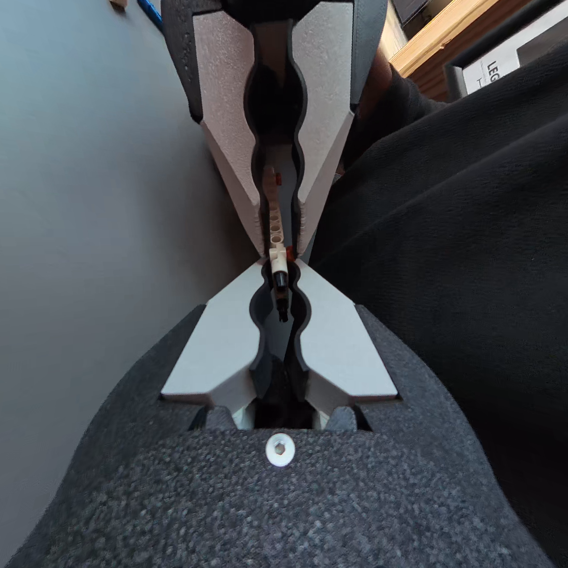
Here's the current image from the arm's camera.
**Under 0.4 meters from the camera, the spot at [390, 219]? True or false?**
true

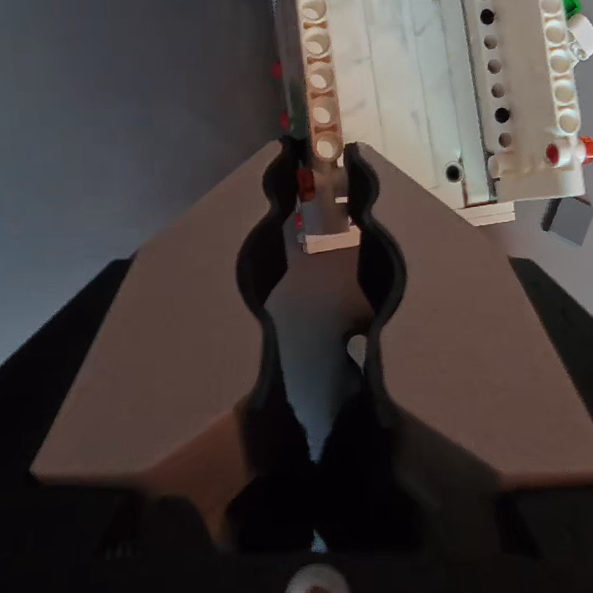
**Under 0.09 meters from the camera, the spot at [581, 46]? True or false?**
false

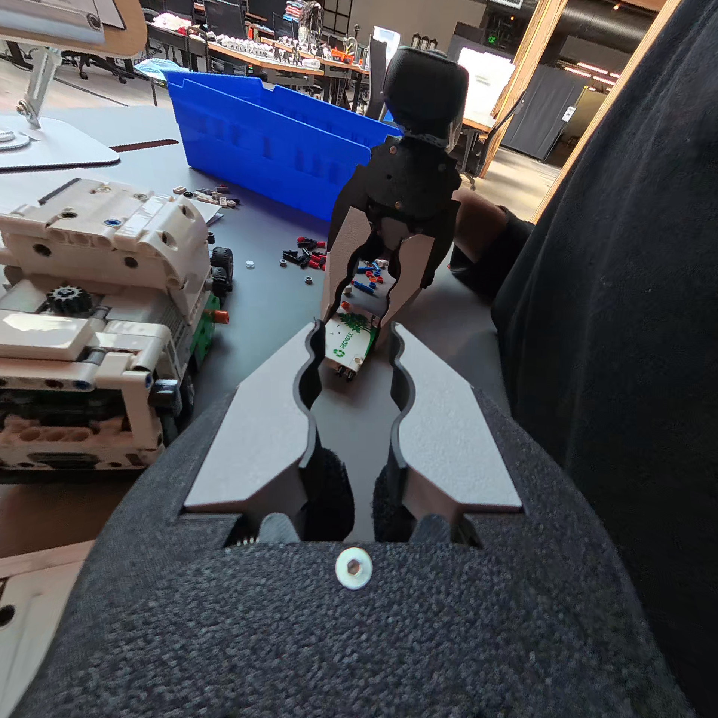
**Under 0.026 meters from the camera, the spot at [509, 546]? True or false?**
false

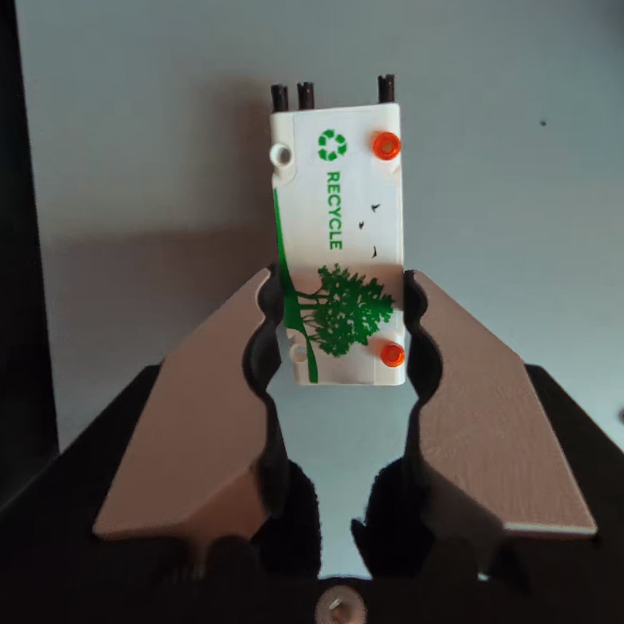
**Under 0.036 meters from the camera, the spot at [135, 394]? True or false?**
false

